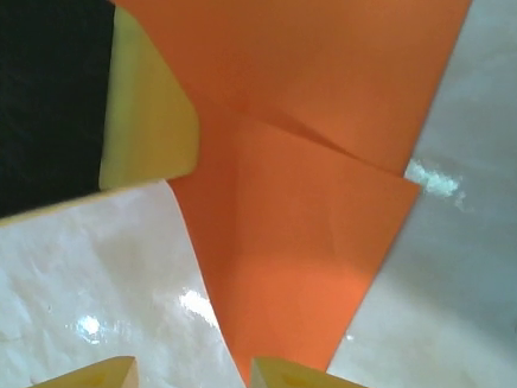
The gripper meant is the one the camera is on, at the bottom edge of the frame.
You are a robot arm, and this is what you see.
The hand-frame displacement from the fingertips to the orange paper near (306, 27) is 3.4 centimeters to the right, 5.9 centimeters up and 7.9 centimeters forward.
